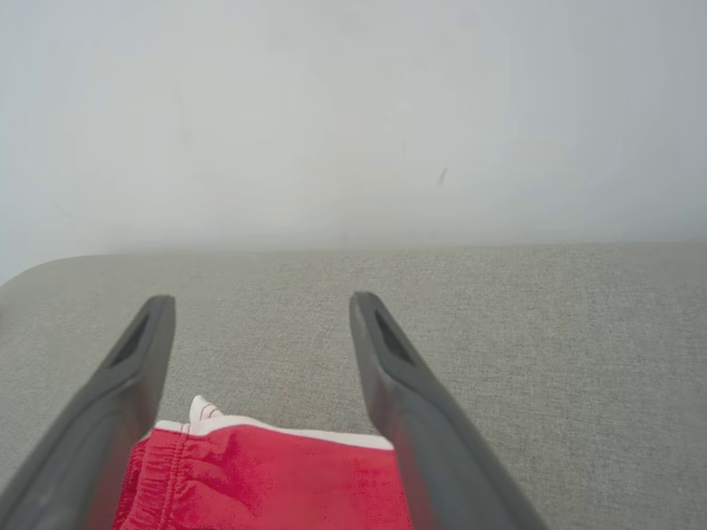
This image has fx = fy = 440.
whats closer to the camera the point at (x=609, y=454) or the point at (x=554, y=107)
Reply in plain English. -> Between the point at (x=609, y=454) and the point at (x=554, y=107), the one more in the foreground is the point at (x=609, y=454).
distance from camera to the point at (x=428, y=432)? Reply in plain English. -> The distance from the camera to the point at (x=428, y=432) is 74 mm.
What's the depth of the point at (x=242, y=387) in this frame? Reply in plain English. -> Measured from the camera, the point at (x=242, y=387) is 278 mm away.
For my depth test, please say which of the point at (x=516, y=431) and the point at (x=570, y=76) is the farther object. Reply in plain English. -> Measured from the camera, the farther of the point at (x=516, y=431) and the point at (x=570, y=76) is the point at (x=570, y=76).
